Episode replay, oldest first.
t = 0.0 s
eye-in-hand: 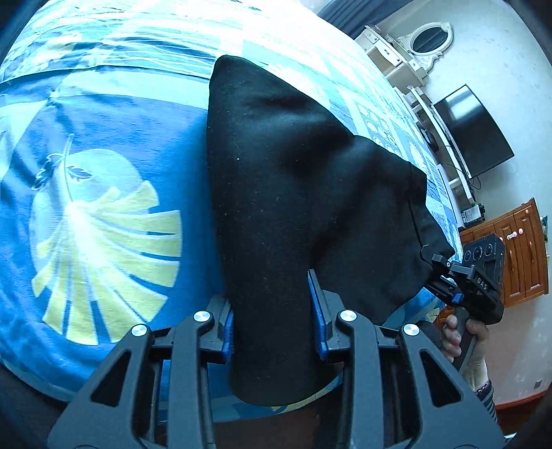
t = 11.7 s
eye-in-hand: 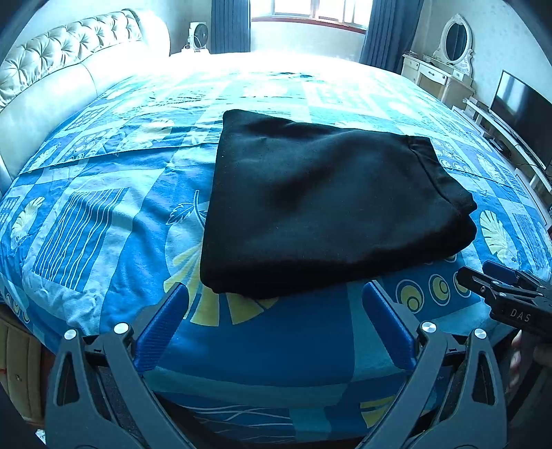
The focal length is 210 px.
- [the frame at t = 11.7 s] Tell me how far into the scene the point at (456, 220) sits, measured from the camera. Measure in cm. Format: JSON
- {"estimate_cm": 15.8}
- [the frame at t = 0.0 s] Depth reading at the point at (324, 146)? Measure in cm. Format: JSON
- {"estimate_cm": 15.6}
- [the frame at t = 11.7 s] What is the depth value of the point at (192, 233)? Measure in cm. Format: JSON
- {"estimate_cm": 19.5}
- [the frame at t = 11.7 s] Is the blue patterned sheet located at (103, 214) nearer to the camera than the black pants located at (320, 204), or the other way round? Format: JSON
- {"estimate": "black pants"}
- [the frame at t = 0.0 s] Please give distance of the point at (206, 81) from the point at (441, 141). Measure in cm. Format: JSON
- {"estimate_cm": 204.4}
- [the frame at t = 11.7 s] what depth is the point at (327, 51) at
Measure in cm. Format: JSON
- {"estimate_cm": 216.3}
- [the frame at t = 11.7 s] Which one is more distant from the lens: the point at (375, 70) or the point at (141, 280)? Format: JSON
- {"estimate": "point at (375, 70)"}
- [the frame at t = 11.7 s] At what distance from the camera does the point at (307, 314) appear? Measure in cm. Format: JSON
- {"estimate_cm": 15.4}
